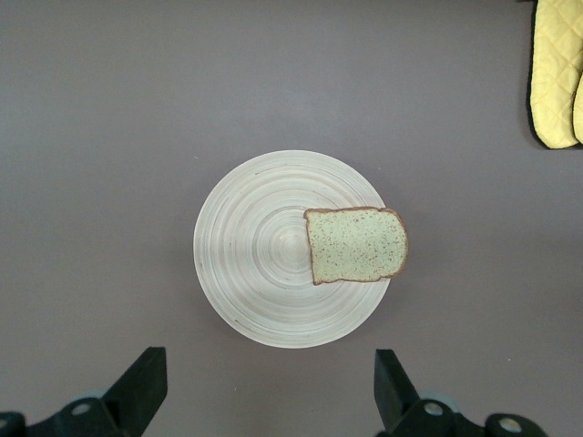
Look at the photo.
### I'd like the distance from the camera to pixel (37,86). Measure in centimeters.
around 52.9 cm

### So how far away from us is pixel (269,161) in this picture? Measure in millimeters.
around 514 mm

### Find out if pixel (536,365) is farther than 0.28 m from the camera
yep

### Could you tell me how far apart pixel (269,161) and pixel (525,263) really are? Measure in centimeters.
around 43.2 cm

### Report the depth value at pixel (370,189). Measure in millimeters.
around 510 mm

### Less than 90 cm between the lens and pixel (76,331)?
yep

